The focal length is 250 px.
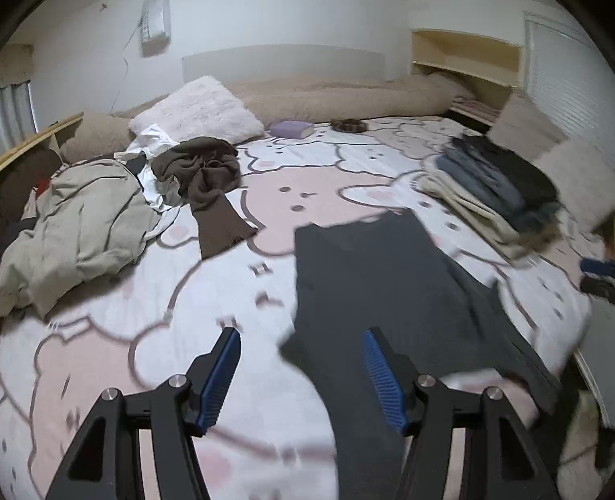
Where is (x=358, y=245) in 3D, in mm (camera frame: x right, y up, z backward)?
(77, 8, -371)

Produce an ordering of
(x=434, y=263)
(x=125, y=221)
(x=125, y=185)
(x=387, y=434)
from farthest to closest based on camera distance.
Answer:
(x=125, y=185), (x=125, y=221), (x=434, y=263), (x=387, y=434)

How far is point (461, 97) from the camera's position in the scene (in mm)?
1086

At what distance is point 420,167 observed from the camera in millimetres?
626

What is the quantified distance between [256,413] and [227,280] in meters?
0.187

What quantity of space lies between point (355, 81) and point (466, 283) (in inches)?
47.86

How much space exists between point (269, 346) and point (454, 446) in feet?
0.750

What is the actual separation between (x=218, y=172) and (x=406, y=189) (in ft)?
1.396

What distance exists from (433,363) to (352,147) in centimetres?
67.3

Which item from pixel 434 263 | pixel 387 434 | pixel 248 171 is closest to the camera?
pixel 387 434

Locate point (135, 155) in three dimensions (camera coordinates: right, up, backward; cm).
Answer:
(-52.3, 30.5, -58.6)

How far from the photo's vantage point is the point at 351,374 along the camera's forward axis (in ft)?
0.720

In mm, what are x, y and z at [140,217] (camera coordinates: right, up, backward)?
(-338, 72, -418)

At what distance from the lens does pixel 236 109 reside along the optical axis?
742 mm

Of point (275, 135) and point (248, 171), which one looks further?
point (275, 135)

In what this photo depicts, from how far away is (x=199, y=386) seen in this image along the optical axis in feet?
0.226

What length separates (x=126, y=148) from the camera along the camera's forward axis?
0.652 metres

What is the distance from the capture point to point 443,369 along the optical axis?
21.3 cm

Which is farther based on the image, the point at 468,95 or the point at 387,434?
the point at 468,95

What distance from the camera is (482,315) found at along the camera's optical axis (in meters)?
0.256

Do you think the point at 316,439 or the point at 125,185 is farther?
the point at 125,185

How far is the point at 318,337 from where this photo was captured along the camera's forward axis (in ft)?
0.825

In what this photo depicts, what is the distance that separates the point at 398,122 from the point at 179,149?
969 mm
